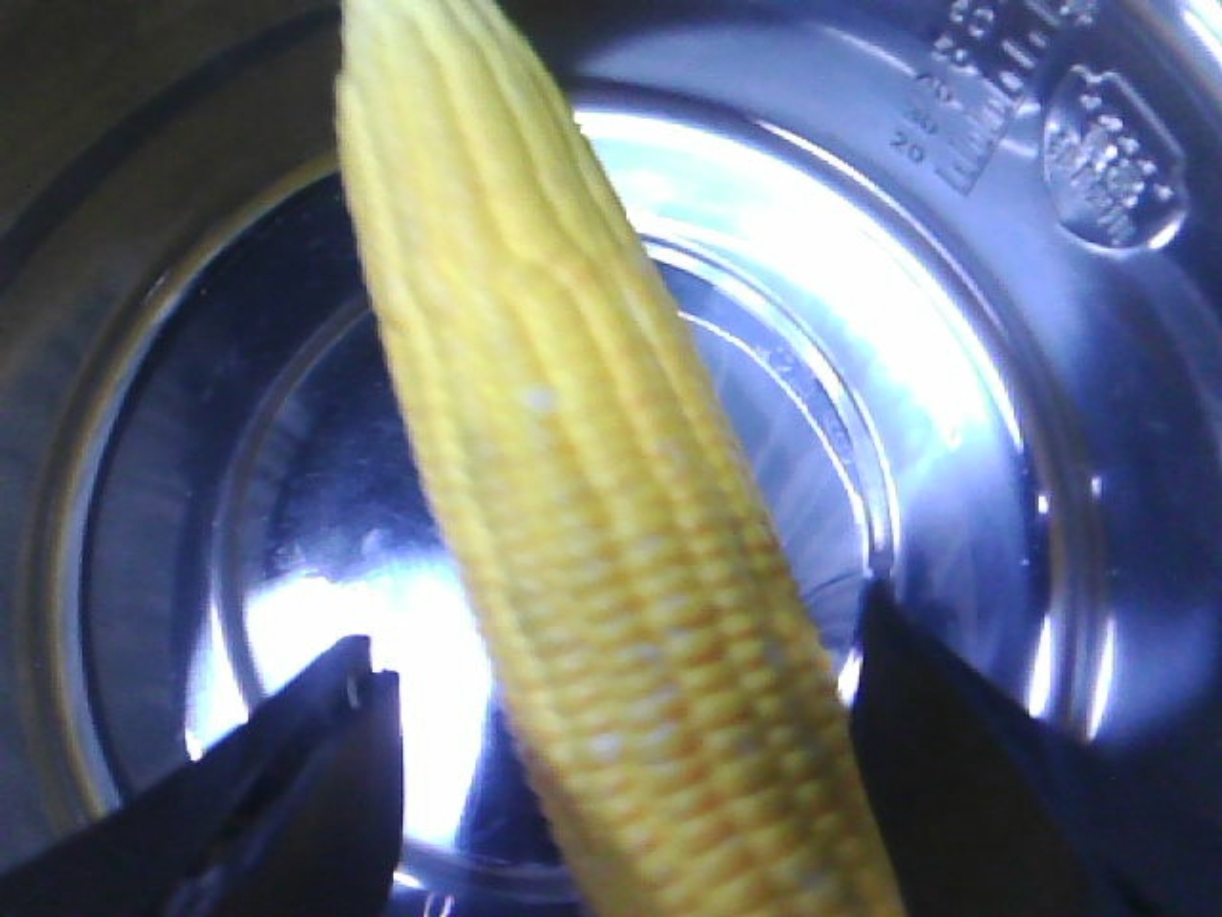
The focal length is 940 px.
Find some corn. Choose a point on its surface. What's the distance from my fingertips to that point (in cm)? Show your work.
Where the fingertips would meet: pixel (629, 694), depth ≈ 11.7 cm
Corn: pixel (590, 533), depth ≈ 10.3 cm
Forward = object depth - fingertip depth = 10.3 - 11.7 = -1.4 cm
Right of the fingertips ≈ -0.5 cm
Down from the fingertips ≈ -2.1 cm
Straight-line distance = sqrt(forward^2 + right^2 + down^2) = sqrt((-1.4)^2 + (-0.5)^2 + (-2.1)^2) = 2.6 cm
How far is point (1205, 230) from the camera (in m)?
0.135
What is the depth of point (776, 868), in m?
0.099
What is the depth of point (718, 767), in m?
0.100
